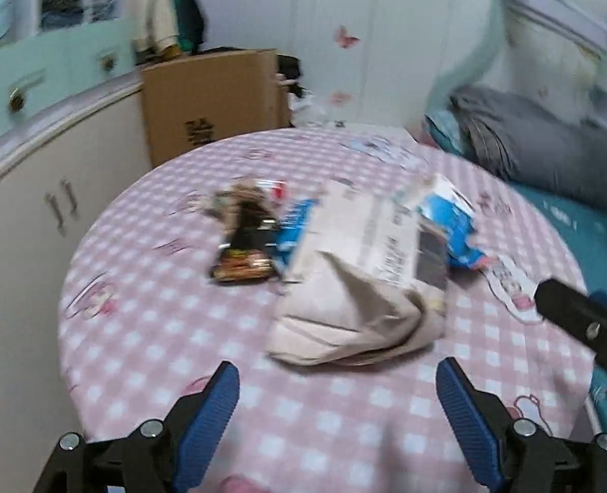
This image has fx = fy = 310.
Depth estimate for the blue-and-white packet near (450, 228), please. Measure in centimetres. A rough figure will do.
25 centimetres
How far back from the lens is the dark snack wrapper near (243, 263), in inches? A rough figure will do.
9 inches
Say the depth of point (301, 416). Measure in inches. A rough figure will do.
6 inches
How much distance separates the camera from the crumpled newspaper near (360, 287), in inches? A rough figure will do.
7 inches
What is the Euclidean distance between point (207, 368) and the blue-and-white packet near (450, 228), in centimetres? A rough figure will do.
22 centimetres
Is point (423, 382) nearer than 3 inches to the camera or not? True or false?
False
